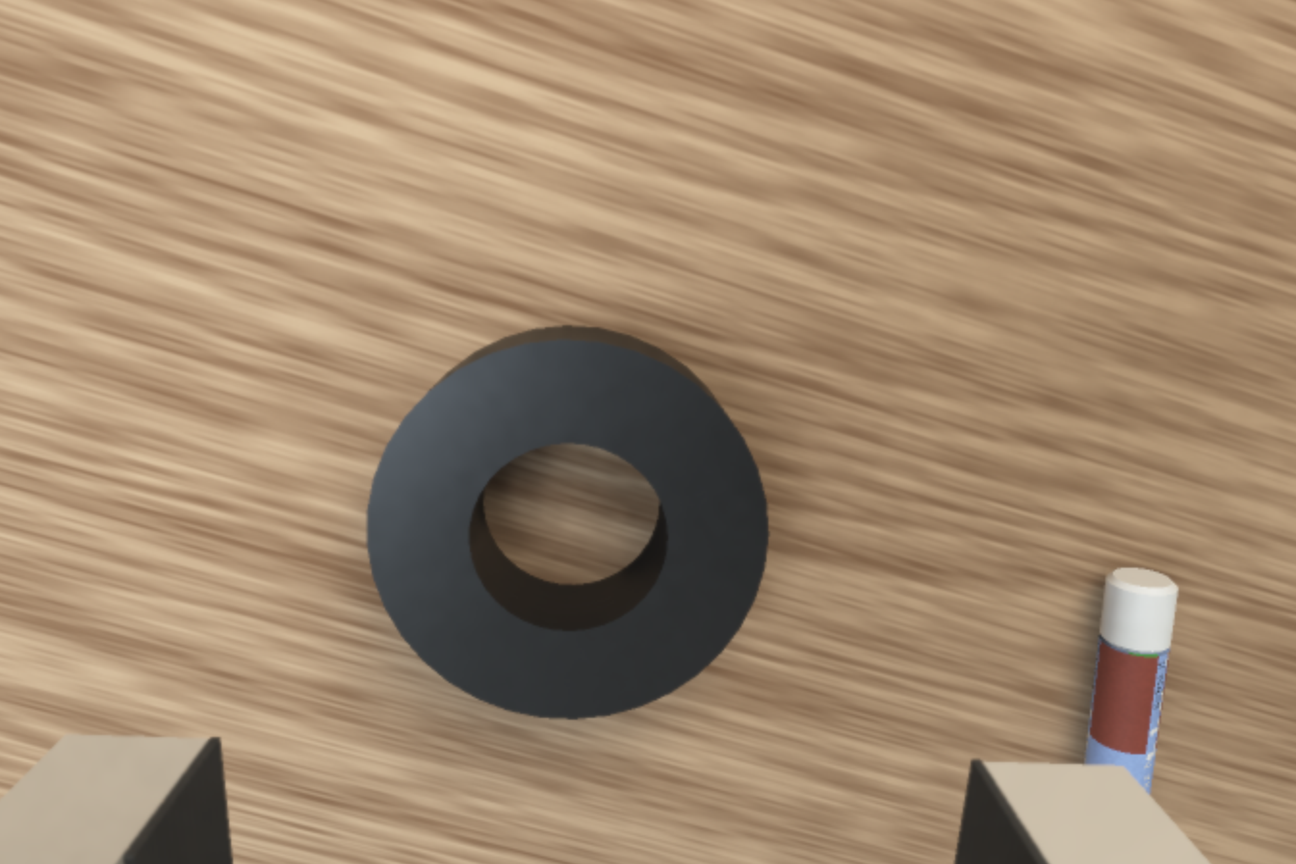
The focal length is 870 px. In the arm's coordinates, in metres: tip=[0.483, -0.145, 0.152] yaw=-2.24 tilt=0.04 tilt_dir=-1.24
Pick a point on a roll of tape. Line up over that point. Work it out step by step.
Roll of tape: at (528, 616)
Where the gripper would land: (594, 557)
Gap right in the picture ≈ -0.011 m
Gap up in the picture ≈ -0.004 m
Picture right, in the arm's axes = (cos(yaw), sin(yaw)) = (cos(-2.24), sin(-2.24)) = (-0.620, -0.784)
Picture up, in the arm's axes = (-sin(yaw), cos(yaw)) = (0.784, -0.620)
Move = gap right × picture right + gap up × picture up = -0.011 × (-0.620, -0.784) + (-0.004) × (0.784, -0.620) = (0.004, 0.011) m
Target = tip + move = (0.483, -0.145) + (0.004, 0.011) = (0.487, -0.134) m
Distance to move = √(0.004² + 0.011²) = 0.012 m
Lined up before the move (within 0.02 m)? 0.012 < 0.02, so yes
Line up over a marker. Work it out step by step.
Marker: at (1131, 670)
Where the gripper would land: (594, 557)
Gap right in the picture ≈ 0.096 m
Gap up in the picture ≈ -0.016 m
Picture right, in the arm's axes = (cos(yaw), sin(yaw)) = (cos(-2.24), sin(-2.24)) = (-0.620, -0.784)
Picture up, in the arm's axes = (-sin(yaw), cos(yaw)) = (0.784, -0.620)
Move = gap right × picture right + gap up × picture up = 0.096 × (-0.620, -0.784) + (-0.016) × (0.784, -0.620) = (-0.072, -0.065) m
Target = tip + move = (0.483, -0.145) + (-0.072, -0.065) = (0.411, -0.210) m
Distance to move = √((-0.072)² + (-0.065)²) = 0.097 m
Lined up before the move (within 0.02 m)? 0.097 ≥ 0.02, so no
